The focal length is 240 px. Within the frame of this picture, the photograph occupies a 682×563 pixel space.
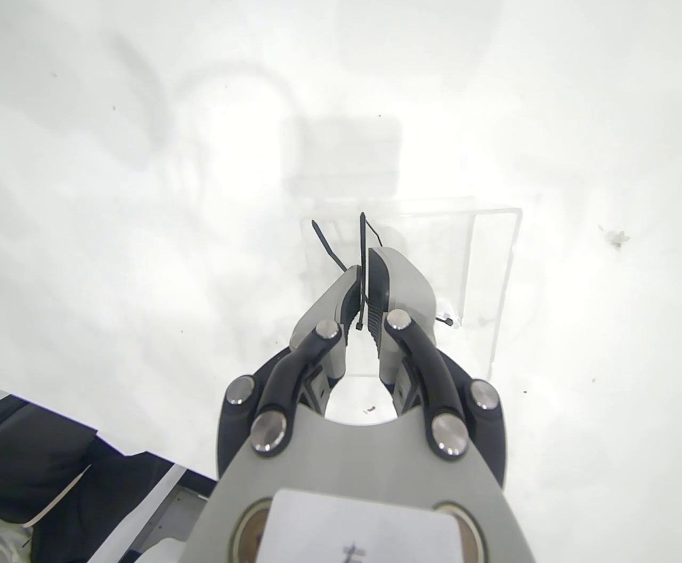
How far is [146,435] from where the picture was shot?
0.247 m

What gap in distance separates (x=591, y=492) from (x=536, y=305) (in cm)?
21.6

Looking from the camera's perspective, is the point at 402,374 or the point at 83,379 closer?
the point at 402,374

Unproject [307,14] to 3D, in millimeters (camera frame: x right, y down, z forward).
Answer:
(-26, -121, 115)

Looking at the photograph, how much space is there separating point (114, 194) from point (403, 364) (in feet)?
0.684

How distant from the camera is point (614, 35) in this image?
0.351 ft

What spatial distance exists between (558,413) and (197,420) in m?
0.319

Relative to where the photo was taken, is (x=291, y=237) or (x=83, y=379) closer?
(x=291, y=237)

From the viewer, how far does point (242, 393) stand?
0.229ft

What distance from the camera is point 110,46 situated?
0.126 metres

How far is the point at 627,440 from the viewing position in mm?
191

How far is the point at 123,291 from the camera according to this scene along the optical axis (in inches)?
7.21

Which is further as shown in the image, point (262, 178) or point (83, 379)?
point (83, 379)

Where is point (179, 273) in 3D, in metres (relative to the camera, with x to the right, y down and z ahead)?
(-0.133, 0.007, 0.173)

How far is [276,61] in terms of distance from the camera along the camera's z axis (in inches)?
4.84

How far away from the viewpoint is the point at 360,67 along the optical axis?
0.121 metres

